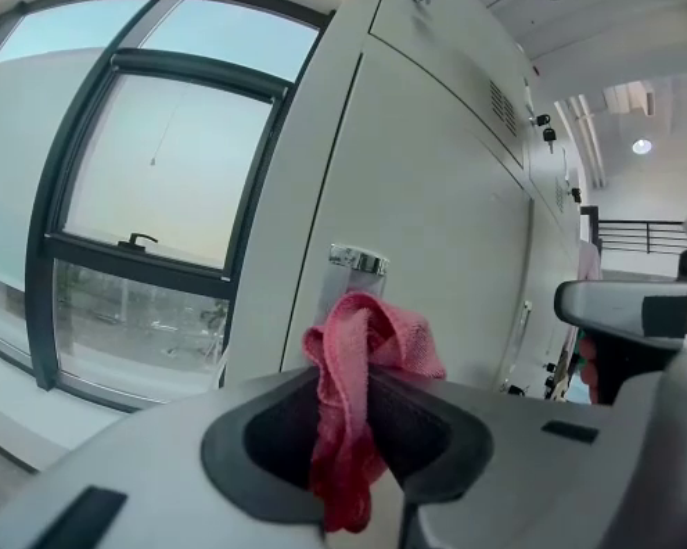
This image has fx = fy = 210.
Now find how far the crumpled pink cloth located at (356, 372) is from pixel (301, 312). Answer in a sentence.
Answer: Measured in 3D, the distance from pixel (301, 312) to the crumpled pink cloth located at (356, 372) is 4.4 cm.
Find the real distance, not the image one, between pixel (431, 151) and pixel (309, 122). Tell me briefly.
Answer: The straight-line distance between pixel (431, 151) and pixel (309, 122) is 9.8 cm.
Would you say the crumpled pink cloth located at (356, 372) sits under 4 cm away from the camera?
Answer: no
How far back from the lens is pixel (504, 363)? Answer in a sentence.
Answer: As far as I can tell, pixel (504, 363) is 24.1 cm from the camera.
